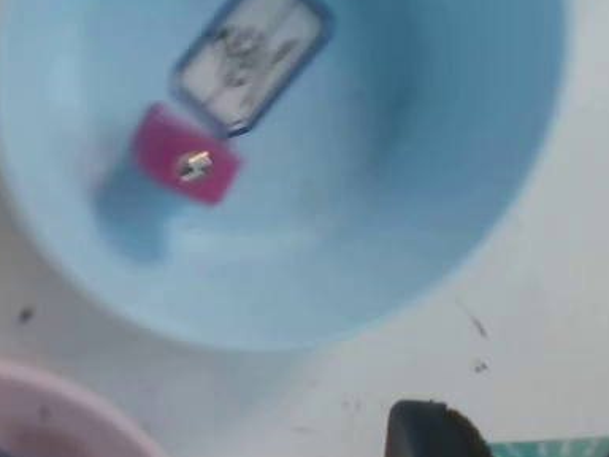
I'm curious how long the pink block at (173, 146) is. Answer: 0.025 m
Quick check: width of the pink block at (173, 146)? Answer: 0.015 m
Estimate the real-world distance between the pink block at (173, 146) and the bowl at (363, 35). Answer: 0.059 m
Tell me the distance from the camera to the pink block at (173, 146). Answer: 0.225 m
